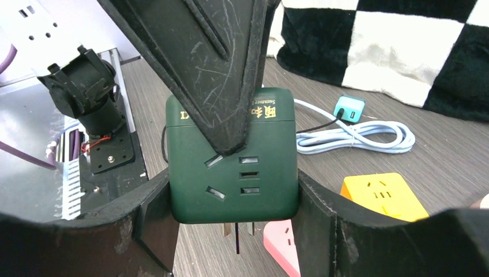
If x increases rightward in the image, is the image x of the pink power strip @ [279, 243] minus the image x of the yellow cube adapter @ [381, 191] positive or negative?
negative

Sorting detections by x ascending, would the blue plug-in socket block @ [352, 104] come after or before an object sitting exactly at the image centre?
after

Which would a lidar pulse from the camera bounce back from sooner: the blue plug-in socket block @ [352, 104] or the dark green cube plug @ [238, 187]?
the dark green cube plug

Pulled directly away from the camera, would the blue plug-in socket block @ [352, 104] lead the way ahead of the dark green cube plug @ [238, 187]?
yes

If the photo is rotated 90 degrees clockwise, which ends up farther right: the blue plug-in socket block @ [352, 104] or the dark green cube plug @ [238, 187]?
the blue plug-in socket block

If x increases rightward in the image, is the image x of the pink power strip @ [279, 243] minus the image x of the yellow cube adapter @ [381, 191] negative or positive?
negative

